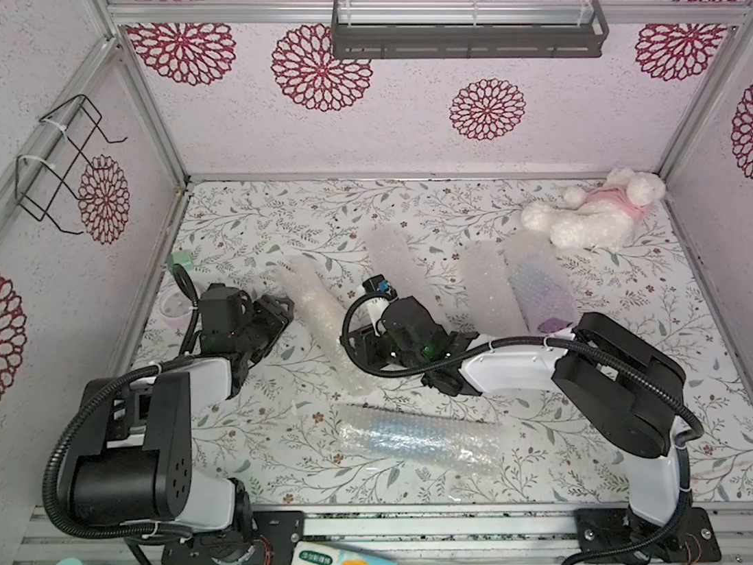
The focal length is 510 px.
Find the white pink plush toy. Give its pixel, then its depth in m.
(594, 219), 1.010 m
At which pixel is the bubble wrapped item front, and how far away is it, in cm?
(476, 444), 80.3 cm
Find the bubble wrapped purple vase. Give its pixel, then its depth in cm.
(543, 289), 93.0 cm
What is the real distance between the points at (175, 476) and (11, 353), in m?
0.466
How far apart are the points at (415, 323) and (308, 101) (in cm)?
62.6
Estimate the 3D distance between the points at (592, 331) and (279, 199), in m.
0.839
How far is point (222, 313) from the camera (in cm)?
73.3
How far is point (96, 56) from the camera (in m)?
0.925
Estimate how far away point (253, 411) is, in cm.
88.0
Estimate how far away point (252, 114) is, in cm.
114.3
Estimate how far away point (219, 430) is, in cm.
86.4
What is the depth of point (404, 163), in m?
1.258
